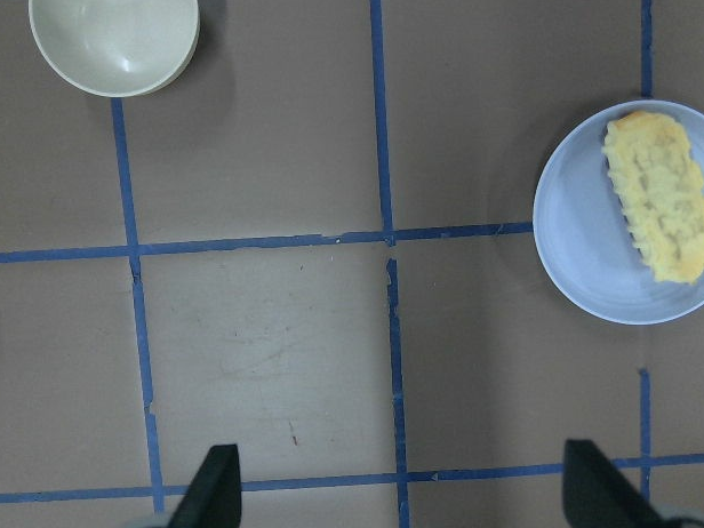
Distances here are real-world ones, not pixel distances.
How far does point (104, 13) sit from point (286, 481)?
46.7cm

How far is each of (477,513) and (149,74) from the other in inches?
20.42

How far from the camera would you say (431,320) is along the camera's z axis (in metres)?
0.507

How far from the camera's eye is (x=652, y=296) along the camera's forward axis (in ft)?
1.629

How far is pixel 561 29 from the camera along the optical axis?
479 millimetres

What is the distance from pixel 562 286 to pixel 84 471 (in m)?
0.494

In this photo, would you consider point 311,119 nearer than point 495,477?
Yes

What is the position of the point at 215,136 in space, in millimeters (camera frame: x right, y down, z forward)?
(-126, -117, 489)

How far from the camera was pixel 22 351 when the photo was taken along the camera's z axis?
0.511 m

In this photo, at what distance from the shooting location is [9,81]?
484mm

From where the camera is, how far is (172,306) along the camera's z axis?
1.660 feet

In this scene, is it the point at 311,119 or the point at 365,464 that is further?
the point at 365,464

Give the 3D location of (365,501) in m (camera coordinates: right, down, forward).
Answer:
(0.013, 0.236, 0.526)

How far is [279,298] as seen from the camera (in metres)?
0.505

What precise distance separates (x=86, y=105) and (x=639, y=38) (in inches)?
20.03

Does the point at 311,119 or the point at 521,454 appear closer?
the point at 311,119

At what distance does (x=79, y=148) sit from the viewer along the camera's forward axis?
0.490 meters

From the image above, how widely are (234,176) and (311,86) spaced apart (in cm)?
10.9

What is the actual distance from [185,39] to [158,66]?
0.034 meters

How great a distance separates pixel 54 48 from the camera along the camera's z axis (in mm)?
441

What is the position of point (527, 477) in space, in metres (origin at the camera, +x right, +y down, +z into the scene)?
(0.174, 0.211, 0.522)
